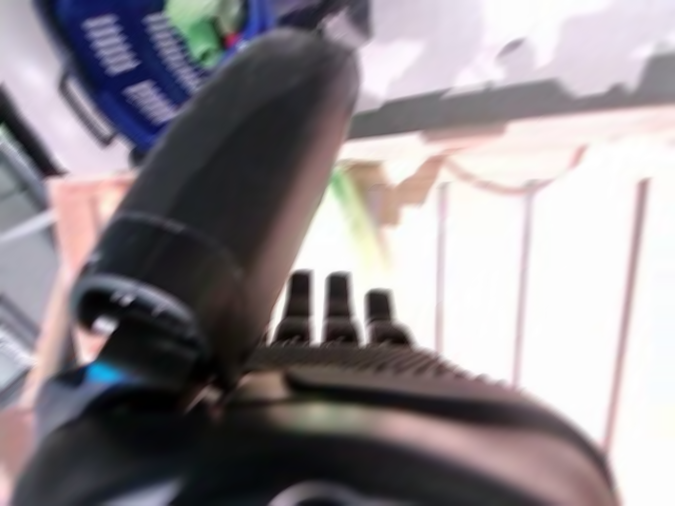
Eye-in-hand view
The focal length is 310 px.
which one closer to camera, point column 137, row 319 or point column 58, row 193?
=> point column 137, row 319
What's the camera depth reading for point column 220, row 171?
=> 2.4 in
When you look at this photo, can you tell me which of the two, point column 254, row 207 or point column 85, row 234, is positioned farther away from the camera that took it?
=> point column 85, row 234
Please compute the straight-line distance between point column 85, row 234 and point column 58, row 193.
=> 3.5 in
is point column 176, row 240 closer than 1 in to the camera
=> no
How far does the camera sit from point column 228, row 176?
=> 2.4 in
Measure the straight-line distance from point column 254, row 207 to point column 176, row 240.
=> 0.6 in
